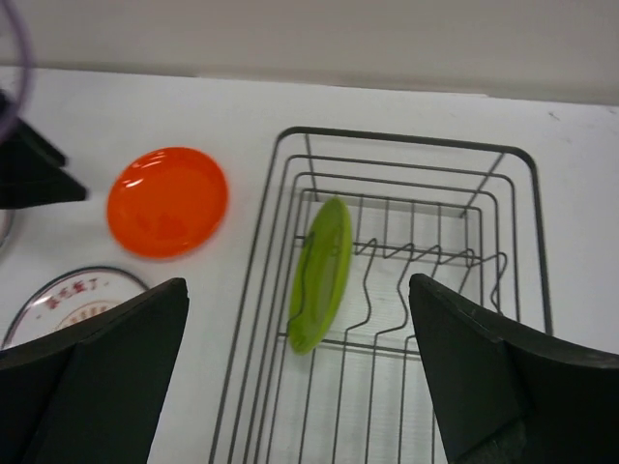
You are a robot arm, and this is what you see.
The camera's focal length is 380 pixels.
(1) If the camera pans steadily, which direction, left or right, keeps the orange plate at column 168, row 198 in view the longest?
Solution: left
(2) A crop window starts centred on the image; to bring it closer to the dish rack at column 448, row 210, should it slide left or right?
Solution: right
